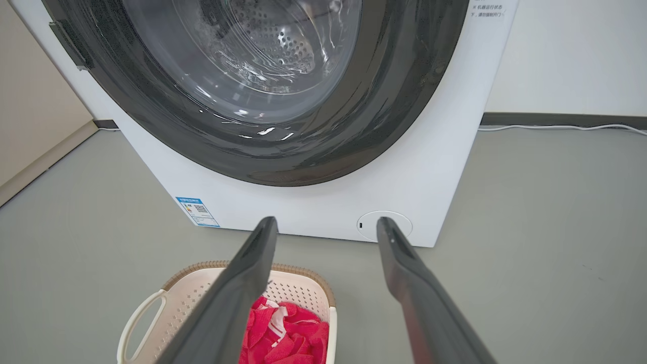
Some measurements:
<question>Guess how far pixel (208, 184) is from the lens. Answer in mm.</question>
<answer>498 millimetres</answer>
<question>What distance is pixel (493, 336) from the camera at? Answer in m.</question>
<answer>0.386 metres</answer>
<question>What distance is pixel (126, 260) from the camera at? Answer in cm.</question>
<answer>61.3 centimetres</answer>
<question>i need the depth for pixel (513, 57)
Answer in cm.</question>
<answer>64.4 centimetres</answer>
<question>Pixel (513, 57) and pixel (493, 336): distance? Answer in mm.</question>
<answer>709 millimetres</answer>
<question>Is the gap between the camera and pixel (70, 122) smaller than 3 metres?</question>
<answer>Yes</answer>
